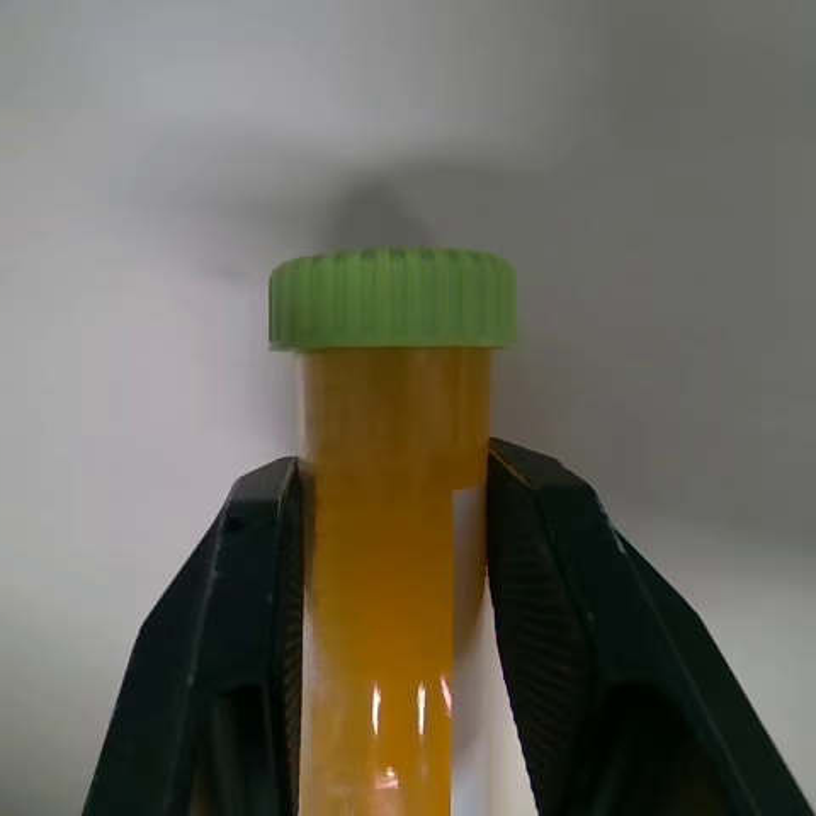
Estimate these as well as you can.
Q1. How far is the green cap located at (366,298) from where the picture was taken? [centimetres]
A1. about 7.8cm

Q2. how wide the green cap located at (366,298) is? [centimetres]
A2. about 1.1cm

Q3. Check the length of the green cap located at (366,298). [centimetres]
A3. about 3.0cm

